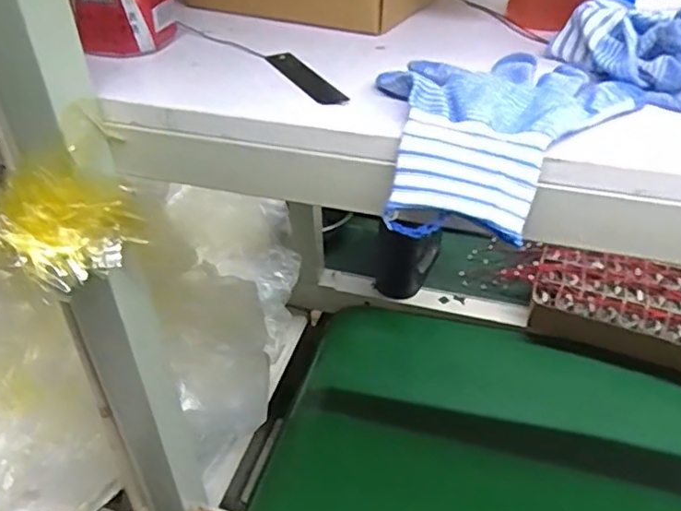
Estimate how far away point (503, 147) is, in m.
0.350
